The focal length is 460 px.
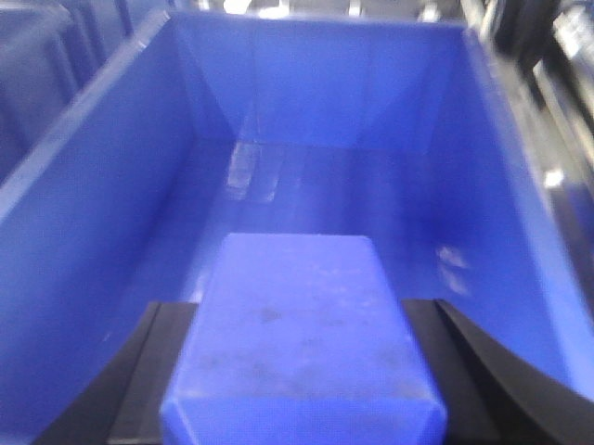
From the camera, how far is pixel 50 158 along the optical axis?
1.087 feet

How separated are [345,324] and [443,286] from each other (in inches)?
15.45

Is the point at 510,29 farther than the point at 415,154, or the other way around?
the point at 510,29

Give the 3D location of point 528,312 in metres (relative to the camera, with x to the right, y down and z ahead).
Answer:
(0.135, 0.062, 0.270)

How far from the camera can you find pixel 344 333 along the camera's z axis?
0.258 feet

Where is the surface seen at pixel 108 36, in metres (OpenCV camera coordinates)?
(-0.259, -0.234, 0.638)

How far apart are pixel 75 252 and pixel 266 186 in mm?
239

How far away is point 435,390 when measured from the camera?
0.068m

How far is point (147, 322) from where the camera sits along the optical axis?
99 mm

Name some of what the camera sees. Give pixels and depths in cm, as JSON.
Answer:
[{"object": "glossy plastic bin", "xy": [103, 195], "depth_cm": 39.7}]

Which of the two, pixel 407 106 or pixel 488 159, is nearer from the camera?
pixel 488 159

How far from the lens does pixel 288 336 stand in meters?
0.077

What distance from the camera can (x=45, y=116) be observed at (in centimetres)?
52.6

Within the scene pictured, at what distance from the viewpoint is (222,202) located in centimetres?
53.1

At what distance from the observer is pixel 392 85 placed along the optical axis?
53.1 centimetres

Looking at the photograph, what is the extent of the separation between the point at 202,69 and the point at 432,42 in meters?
0.262

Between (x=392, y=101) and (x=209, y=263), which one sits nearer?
(x=209, y=263)

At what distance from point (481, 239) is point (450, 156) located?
0.138 meters
